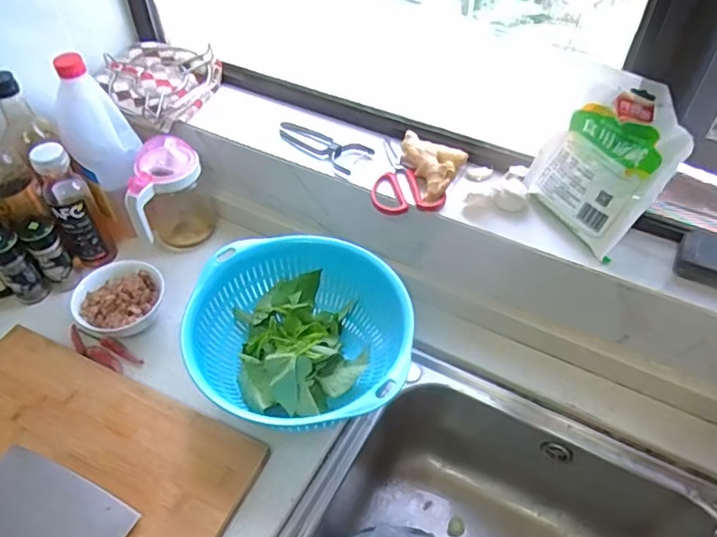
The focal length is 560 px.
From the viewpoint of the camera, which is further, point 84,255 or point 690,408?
point 84,255

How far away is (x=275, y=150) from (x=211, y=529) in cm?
47.9

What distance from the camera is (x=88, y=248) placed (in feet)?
2.58

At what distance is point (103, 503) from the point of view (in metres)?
0.56

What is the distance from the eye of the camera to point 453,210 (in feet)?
2.25

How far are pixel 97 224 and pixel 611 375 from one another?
717 millimetres

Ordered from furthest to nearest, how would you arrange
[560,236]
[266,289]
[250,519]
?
[266,289], [560,236], [250,519]

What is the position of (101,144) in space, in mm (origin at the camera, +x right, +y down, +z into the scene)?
(-345, -167, 755)

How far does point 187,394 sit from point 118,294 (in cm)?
15.3

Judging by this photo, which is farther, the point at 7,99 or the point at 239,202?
the point at 239,202

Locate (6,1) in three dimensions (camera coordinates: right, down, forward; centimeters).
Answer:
(-46.5, -35.3, 74.4)

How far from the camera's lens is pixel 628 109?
55.9 cm

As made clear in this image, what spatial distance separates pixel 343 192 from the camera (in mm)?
724

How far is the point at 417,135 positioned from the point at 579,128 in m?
0.20

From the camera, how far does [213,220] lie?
848 millimetres

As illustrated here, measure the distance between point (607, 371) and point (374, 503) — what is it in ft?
1.17

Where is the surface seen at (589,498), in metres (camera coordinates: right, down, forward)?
(0.304, 0.303, 0.741)

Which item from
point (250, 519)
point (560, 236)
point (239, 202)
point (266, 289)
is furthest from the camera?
point (239, 202)

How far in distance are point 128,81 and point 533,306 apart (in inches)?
25.82

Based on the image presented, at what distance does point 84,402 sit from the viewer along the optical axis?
65.3 centimetres

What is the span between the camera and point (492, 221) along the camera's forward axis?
2.184 ft

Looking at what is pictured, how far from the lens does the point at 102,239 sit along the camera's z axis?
31.37 inches

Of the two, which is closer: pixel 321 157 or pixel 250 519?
pixel 250 519
